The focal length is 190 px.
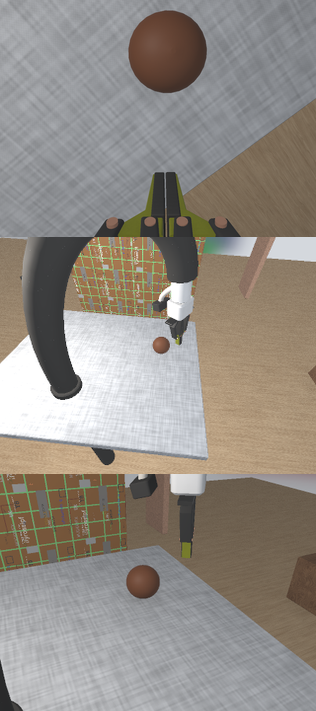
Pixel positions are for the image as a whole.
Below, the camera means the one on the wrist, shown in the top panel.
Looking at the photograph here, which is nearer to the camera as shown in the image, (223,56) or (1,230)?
(223,56)

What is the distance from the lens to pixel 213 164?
9.26 inches

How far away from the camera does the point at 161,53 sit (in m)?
0.135

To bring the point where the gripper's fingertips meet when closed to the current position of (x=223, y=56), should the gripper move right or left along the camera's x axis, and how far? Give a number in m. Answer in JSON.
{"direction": "right", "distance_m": 0.065}

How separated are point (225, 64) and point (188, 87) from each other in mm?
46

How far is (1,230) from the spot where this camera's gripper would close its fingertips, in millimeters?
246

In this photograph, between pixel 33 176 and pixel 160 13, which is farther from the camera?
pixel 33 176

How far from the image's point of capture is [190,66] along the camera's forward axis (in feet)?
0.467

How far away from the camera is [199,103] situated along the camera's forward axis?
8.43 inches

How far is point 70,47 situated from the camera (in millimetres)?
189

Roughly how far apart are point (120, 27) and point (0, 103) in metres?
0.144

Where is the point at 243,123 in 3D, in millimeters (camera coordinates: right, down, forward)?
(101, 6, 225)

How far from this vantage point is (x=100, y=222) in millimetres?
242

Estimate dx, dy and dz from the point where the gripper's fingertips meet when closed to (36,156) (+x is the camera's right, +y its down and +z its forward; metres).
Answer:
(-0.140, 0.001, 0.095)

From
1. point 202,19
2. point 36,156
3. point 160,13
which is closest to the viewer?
point 160,13

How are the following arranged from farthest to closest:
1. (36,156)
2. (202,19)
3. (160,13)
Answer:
(36,156)
(202,19)
(160,13)

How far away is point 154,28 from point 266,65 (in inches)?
5.63

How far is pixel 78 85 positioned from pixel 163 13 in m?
0.113

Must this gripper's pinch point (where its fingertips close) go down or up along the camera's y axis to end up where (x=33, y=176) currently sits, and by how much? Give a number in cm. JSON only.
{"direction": "down", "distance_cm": 2.6}

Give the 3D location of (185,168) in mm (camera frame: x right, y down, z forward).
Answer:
(33, 61, 233)

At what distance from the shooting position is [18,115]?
201 millimetres

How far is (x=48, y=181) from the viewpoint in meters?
0.222

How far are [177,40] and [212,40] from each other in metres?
0.082

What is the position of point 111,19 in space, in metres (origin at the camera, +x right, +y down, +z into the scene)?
(-0.045, -0.096, 0.185)

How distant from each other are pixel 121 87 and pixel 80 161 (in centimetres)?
9.8

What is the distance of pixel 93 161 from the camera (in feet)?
0.724

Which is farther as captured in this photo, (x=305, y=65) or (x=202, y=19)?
(x=305, y=65)
